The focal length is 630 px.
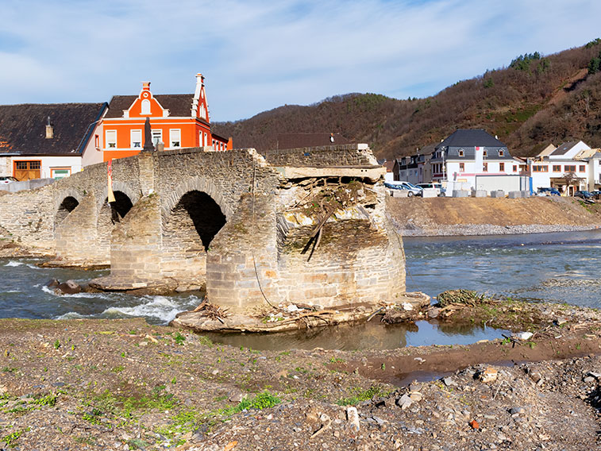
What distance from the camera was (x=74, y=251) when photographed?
25.7 metres

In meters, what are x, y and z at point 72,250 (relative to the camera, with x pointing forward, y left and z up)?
(25.70, 9.24, -1.02)

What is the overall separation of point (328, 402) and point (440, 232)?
33.4 meters

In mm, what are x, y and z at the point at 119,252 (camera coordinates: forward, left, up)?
(19560, 5598, -849)

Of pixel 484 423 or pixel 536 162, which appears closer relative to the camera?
pixel 484 423

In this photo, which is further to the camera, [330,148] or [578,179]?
[578,179]

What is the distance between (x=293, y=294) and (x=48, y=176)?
30.8 m

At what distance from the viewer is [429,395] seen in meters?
7.69

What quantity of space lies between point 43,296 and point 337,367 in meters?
12.4

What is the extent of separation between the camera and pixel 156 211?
63.1 ft

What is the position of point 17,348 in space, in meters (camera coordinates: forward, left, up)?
(9.56, 4.26, -1.85)

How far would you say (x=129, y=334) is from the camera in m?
11.3

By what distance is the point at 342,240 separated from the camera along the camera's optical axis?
14.4 m

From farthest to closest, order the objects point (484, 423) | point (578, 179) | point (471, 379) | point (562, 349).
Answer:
point (578, 179) > point (562, 349) > point (471, 379) > point (484, 423)

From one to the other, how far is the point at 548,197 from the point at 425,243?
65.6ft

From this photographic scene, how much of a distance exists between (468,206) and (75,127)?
90.4 ft

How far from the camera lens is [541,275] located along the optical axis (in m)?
21.6

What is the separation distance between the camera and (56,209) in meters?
30.5

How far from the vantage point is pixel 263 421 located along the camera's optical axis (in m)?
6.62

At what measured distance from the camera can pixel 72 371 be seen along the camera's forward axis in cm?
859

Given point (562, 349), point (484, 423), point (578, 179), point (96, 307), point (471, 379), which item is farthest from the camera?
point (578, 179)

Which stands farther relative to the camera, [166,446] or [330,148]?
[330,148]

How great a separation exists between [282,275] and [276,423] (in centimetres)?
773
